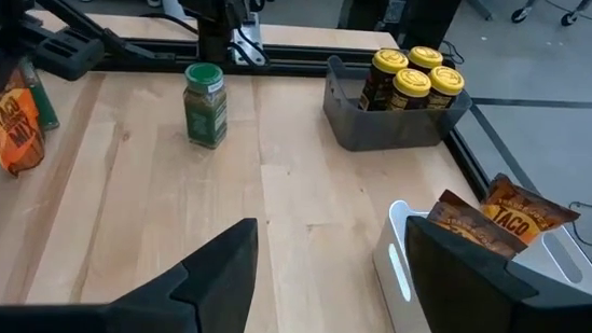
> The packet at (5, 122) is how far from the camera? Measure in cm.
Approx. 38.3 cm
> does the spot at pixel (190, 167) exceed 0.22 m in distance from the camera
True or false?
True
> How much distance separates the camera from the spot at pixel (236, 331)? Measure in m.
Approx. 0.083 m
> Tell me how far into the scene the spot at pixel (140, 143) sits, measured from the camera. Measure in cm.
Approx. 47.4 cm
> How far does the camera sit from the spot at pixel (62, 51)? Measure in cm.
Approx. 30.7 cm
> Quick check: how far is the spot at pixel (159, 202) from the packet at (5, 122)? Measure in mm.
Approx. 184 mm
